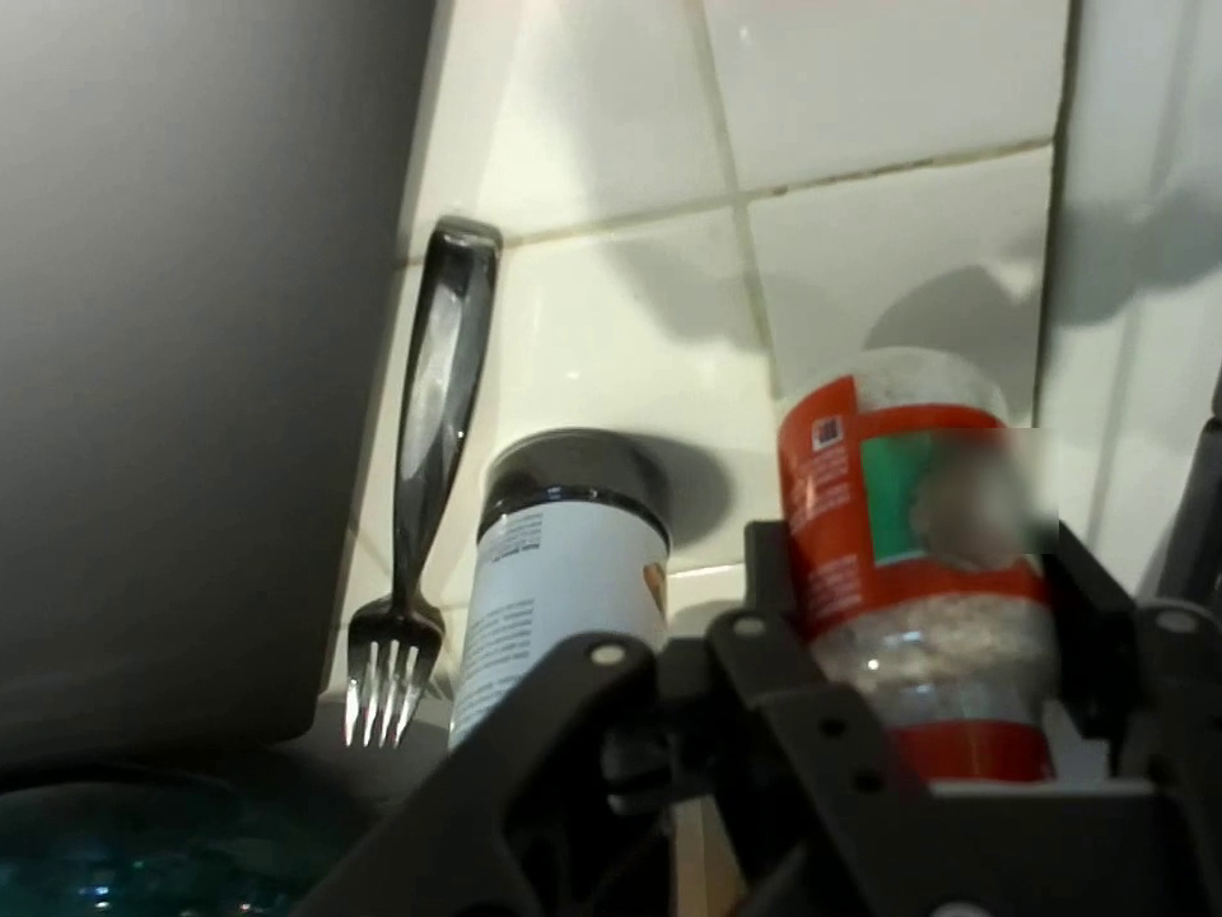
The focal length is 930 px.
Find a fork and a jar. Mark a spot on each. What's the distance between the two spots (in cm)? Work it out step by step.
Fork: pixel (393, 634), depth ≈ 25.9 cm
Jar: pixel (574, 507), depth ≈ 20.6 cm
Difference across the image ≈ 7.1 cm
Depth difference = 25.9 - 20.6 = 5.3 cm
Distance = √(difference across the image² + depth difference²) = √(7.1² + 5.3²) = 8.9 cm
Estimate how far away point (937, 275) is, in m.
0.191
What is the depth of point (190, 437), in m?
0.185
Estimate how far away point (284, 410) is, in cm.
18.9
